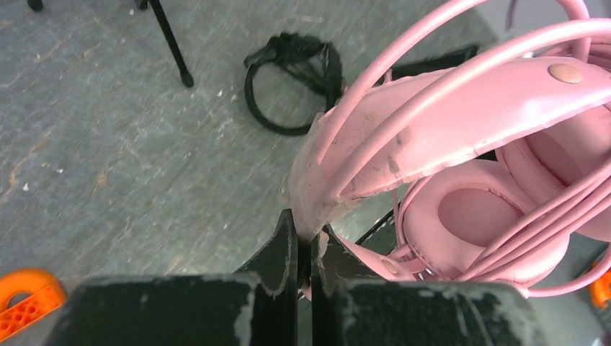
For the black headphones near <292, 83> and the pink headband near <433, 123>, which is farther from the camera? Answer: black headphones
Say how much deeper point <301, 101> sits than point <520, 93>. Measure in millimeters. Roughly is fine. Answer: 466
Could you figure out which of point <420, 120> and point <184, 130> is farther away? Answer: point <184, 130>
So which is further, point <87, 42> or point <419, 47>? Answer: point <419, 47>
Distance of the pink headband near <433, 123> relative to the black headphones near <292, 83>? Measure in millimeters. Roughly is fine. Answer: 498
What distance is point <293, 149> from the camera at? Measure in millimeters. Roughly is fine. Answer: 553
